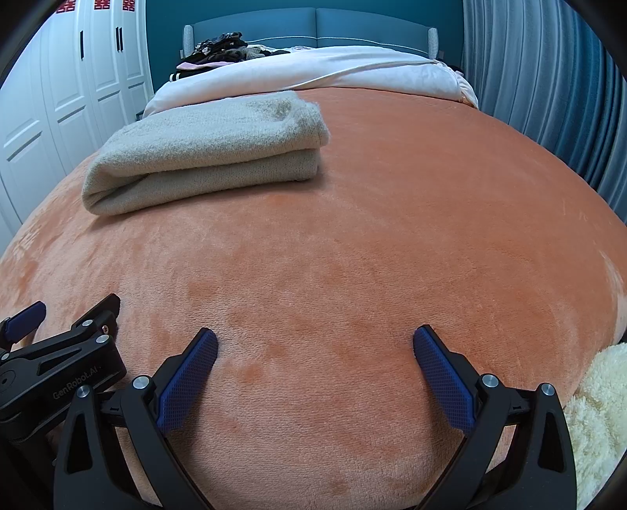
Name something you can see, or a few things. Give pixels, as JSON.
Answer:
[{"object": "cream fluffy rug", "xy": [595, 416]}, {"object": "curtain", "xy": [549, 79]}]

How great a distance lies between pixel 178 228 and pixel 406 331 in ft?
0.565

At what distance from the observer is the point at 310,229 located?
16.1 centimetres

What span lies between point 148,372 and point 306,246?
0.117 meters

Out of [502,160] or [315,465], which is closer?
[315,465]

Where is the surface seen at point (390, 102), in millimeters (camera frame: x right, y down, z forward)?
(230, -490, 599)

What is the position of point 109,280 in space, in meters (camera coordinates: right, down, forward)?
(-0.149, 0.012, 0.129)

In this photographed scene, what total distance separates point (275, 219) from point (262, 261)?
0.042 m

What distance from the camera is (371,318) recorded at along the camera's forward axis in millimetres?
115

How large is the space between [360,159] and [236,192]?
0.447ft

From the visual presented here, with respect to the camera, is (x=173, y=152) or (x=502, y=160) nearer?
(x=173, y=152)

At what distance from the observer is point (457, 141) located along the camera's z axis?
348 millimetres

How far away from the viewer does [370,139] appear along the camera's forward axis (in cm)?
29.8

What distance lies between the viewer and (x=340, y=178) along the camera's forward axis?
213 millimetres

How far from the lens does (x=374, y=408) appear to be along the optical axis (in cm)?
8.6

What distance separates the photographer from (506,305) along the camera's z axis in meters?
0.115

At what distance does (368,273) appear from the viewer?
134mm

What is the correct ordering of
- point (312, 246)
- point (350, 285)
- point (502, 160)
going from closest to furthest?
point (350, 285) → point (312, 246) → point (502, 160)
